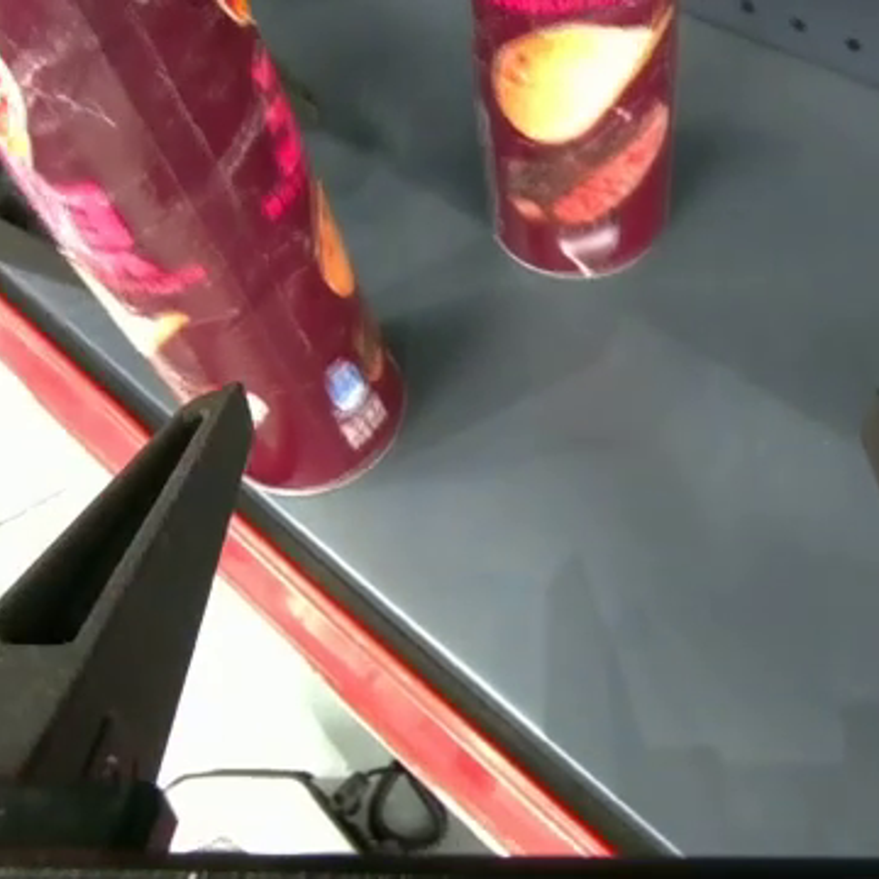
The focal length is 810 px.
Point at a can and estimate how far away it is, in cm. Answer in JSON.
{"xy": [157, 162], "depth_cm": 14.1}
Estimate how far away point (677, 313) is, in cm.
28.2
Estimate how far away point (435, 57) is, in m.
0.369
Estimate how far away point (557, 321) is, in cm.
28.6
